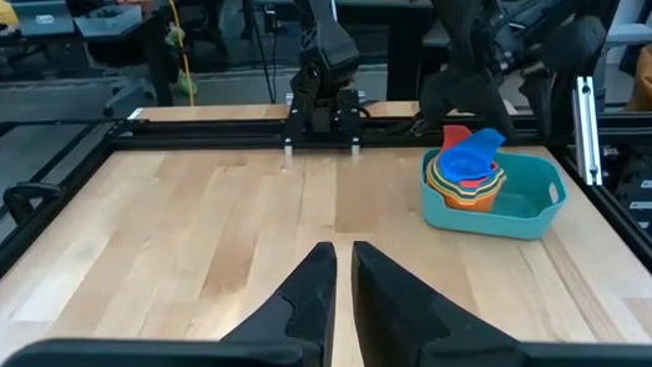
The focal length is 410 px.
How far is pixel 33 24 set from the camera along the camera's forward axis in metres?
1.681

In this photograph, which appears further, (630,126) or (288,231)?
(630,126)

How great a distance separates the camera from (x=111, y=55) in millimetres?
2449

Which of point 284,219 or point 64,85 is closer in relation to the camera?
point 284,219

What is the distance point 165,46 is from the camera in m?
2.273

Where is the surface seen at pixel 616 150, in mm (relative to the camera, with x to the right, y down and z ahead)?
(453, -52, 655)

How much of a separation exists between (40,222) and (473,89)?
0.562 m

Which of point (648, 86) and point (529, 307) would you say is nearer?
point (529, 307)

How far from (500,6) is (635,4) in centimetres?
336.5

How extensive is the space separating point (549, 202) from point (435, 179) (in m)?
0.141

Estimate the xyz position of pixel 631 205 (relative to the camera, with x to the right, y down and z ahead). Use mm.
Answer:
(506, 36, 696)

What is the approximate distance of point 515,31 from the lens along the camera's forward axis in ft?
1.422

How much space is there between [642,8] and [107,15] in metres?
3.432

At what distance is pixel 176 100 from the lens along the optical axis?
240.4 cm

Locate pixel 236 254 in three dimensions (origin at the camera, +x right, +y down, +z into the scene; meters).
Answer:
(-0.106, 0.083, 0.469)

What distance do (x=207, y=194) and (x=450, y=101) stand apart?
344mm

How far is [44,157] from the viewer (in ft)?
7.773

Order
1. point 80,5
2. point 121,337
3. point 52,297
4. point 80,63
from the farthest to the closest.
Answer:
1. point 80,63
2. point 80,5
3. point 52,297
4. point 121,337

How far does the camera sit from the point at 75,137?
8.436ft

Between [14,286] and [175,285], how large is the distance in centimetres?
18.6

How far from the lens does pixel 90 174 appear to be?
0.609 meters

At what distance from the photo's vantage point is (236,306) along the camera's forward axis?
16.02 inches

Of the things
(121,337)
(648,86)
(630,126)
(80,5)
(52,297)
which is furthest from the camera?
(80,5)
